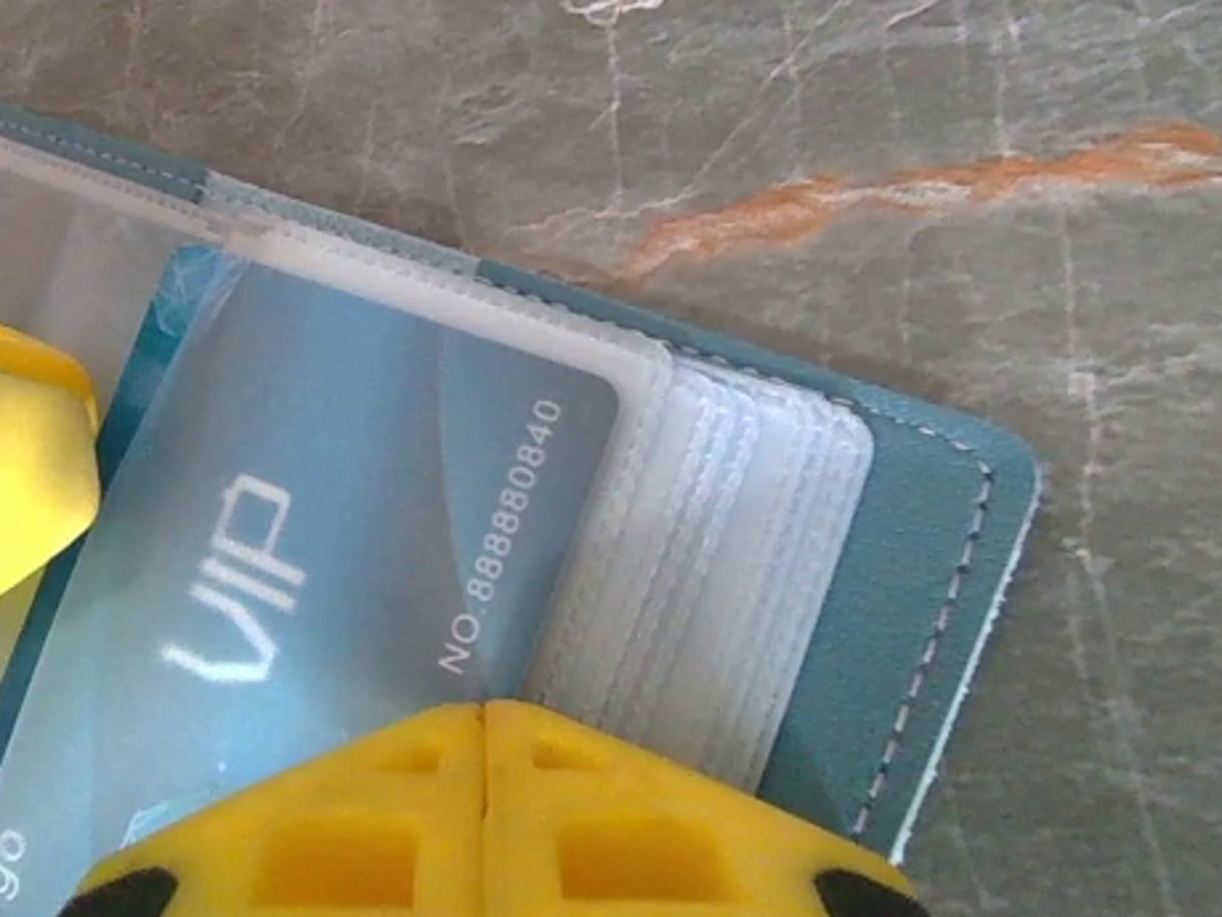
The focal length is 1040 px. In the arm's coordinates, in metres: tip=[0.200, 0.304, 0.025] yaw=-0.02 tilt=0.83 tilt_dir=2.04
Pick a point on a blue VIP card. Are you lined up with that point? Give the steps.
Blue VIP card: at (349, 479)
Spot straight below the gripper: (547, 746)
Offset right in the image ≈ -0.015 m
Offset up in the image ≈ 0.026 m
Image right, in the arm's axes = (cos(yaw), sin(yaw)) = (cos(-0.02), sin(-0.02)) = (1.000, -0.020)
Image up, in the arm's axes = (-sin(yaw), cos(yaw)) = (0.020, 1.000)
Move = offset right · image right + offset up · image up = -0.015 · (1.000, -0.020) + 0.026 · (0.020, 1.000) = (-0.014, 0.026) m
Target = tip + move = (0.200, 0.304) + (-0.014, 0.026) = (0.186, 0.330) m
Length of the move = √((-0.014)² + 0.026²) = 0.030 m
Lined up (within 0.02 m)? 0.030 ≥ 0.02, so no
